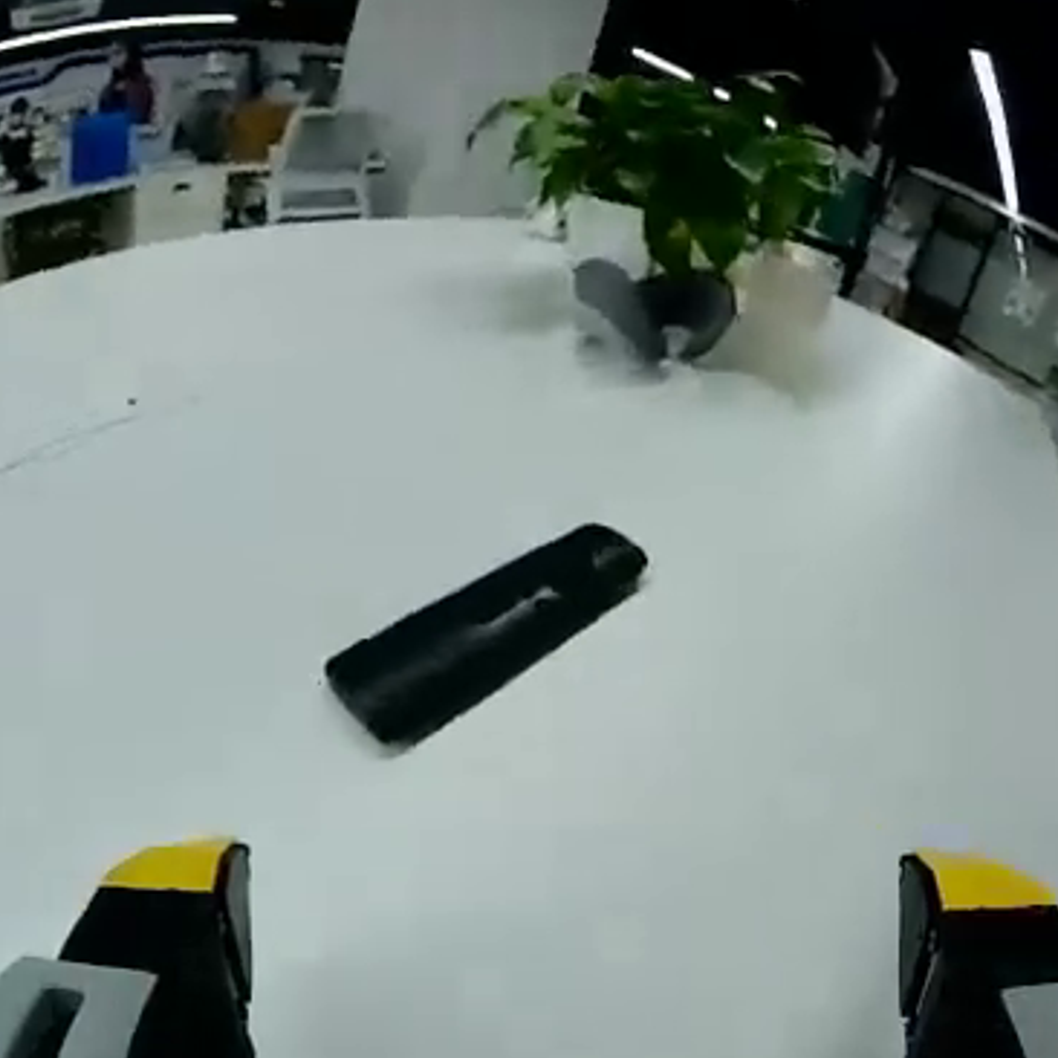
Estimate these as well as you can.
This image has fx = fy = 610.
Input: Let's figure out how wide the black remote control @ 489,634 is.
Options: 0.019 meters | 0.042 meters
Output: 0.042 meters
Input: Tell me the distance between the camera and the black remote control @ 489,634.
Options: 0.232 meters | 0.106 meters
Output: 0.232 meters
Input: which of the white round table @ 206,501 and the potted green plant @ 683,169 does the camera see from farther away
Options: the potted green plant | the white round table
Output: the potted green plant
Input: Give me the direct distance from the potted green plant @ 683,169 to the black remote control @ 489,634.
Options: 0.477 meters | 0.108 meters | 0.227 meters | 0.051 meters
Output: 0.477 meters
